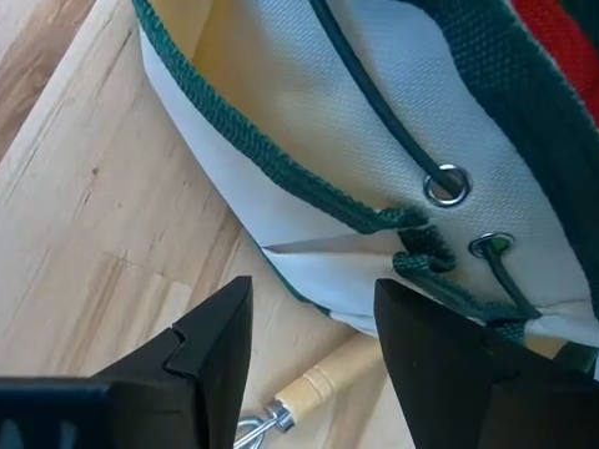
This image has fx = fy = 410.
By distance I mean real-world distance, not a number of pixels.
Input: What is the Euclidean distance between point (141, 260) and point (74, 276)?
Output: Just about 27 millimeters.
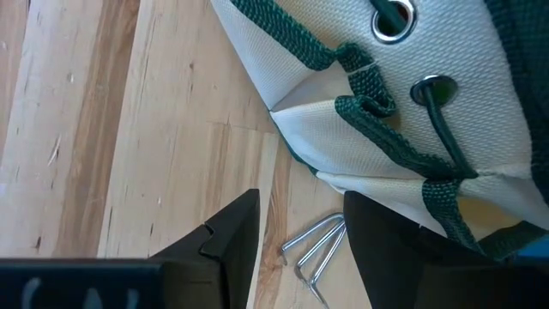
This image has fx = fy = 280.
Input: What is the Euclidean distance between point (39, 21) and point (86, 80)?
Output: Just about 32 millimeters.
